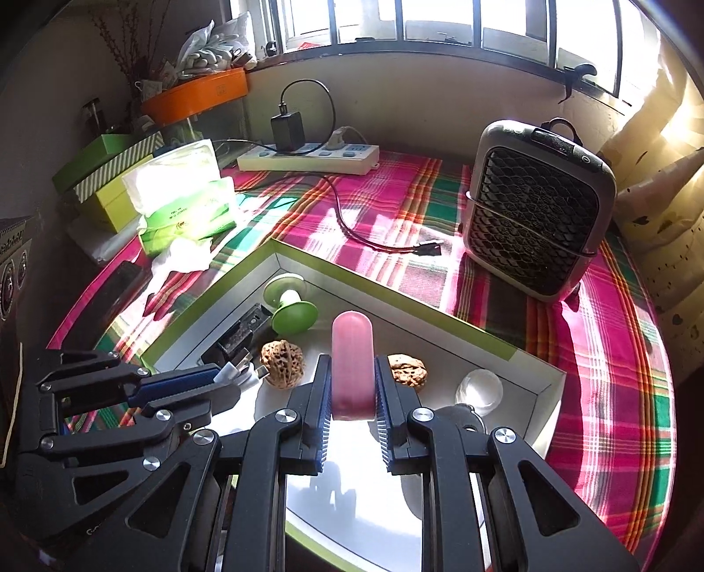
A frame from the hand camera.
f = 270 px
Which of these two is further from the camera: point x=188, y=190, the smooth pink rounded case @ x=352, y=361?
point x=188, y=190
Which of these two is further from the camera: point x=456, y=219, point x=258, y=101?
point x=258, y=101
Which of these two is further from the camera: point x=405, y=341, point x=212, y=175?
point x=212, y=175
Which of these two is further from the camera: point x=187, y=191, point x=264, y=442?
point x=187, y=191
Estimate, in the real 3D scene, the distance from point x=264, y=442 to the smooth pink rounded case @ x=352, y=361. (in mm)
about 51 mm
